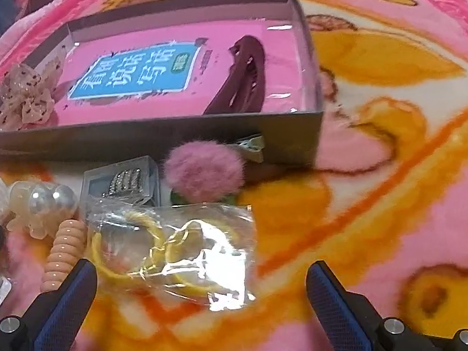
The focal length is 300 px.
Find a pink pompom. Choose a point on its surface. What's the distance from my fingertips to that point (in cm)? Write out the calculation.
Where the fingertips would meet: at (203, 267), depth ≈ 12.9 cm
Pink pompom: at (202, 171), depth ≈ 14.6 cm
Ahead = object depth − fingertip depth = 14.6 − 12.9 = 1.7 cm
Right of the fingertips ≈ 0.0 cm
Down from the fingertips ≈ -4.4 cm
Total distance = √(ahead² + right² + down²) = √(1.7² + 0.0² + (-4.4)²) = 4.7 cm
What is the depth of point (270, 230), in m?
0.15
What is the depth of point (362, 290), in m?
0.12
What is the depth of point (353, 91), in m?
0.20
